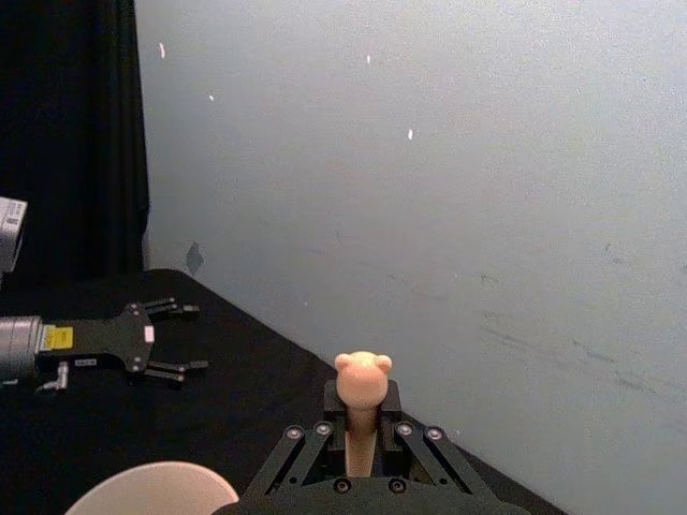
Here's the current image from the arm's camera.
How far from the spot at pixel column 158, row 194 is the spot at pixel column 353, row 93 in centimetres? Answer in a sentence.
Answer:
As the crow flies, the spot at pixel column 353, row 93 to the spot at pixel column 158, row 194 is 59.4 centimeters.
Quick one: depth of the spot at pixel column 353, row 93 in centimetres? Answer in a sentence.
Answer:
The range from the camera to the spot at pixel column 353, row 93 is 55.7 centimeters.
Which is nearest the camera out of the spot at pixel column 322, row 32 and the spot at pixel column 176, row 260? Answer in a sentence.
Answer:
Between the spot at pixel column 322, row 32 and the spot at pixel column 176, row 260, the lens is nearest to the spot at pixel column 322, row 32.
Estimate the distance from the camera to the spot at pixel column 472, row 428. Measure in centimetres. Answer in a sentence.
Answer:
Seen from the camera, the spot at pixel column 472, row 428 lies at a depth of 51.8 centimeters.
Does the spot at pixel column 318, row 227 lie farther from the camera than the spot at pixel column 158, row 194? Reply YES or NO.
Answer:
NO.
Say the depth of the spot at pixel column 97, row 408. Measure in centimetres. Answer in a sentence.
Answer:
Seen from the camera, the spot at pixel column 97, row 408 lies at a depth of 50.9 centimeters.
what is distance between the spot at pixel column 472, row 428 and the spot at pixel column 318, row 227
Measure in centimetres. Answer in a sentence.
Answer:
The direct distance between the spot at pixel column 472, row 428 and the spot at pixel column 318, row 227 works out to 34.6 centimeters.
